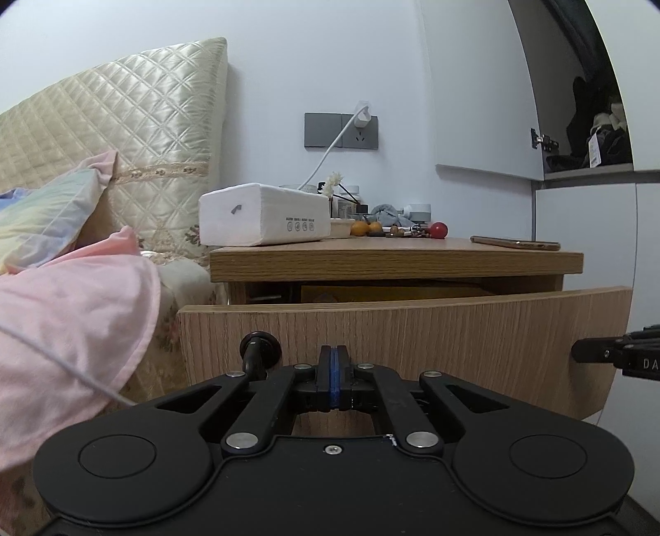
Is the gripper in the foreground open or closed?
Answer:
It looks closed.
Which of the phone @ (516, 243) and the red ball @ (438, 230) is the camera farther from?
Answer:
Comparing the red ball @ (438, 230) and the phone @ (516, 243), the more distant object is the red ball.
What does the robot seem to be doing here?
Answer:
It seems to be opening or closing the nightstand drawer.
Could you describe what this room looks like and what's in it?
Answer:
This is a bedroom corner with a wooden nightstand between a bed with a quilted, cream-coloured headboard and white cabinets. A white pack, a phone and assorted small items sit on the nightstand, below a grey socket panel with a white plug in it. A black gripper fills the foreground, and one of the upper cabinets is open.
